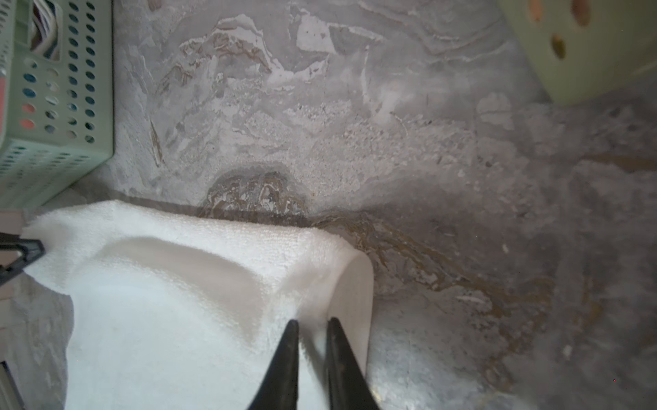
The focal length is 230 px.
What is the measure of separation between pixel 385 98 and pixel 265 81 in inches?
3.49

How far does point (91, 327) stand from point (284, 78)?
32.1 centimetres

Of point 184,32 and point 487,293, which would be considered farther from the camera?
point 184,32

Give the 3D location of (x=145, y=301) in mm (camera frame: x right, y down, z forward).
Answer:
(-146, 83, 200)

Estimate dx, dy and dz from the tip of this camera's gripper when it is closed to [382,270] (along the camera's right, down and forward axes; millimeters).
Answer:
(36, -18, 22)

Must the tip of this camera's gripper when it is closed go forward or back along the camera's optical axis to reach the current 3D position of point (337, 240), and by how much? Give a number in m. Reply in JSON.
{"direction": "forward", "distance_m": 0.026}

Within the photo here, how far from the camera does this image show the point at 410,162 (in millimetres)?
113

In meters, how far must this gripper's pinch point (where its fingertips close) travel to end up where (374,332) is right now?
0.040

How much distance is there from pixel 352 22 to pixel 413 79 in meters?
0.051

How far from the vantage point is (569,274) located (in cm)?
8.4

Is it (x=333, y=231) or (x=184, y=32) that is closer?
(x=333, y=231)

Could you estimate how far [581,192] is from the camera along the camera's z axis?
0.084 meters

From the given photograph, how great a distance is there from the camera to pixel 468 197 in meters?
0.100

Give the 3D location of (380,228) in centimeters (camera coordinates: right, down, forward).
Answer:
(3.4, 1.3, 11.8)

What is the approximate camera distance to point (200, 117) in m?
0.198

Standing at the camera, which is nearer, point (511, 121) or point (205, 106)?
point (511, 121)

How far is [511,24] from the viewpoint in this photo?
0.094 metres

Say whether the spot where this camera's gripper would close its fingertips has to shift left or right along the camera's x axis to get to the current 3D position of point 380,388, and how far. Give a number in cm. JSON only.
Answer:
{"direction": "right", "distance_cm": 3.4}

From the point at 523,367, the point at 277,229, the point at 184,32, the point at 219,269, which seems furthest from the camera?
the point at 184,32

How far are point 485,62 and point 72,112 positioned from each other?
36.4cm

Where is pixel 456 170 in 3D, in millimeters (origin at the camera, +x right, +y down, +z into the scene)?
(64, -13, 103)

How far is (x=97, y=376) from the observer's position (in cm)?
24.6

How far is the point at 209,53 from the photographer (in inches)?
7.73

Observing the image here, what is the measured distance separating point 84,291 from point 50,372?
226 mm

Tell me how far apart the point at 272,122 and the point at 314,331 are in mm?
123

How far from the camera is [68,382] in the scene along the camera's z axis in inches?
11.06

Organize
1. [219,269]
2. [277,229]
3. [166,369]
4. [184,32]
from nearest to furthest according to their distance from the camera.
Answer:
[277,229], [219,269], [166,369], [184,32]
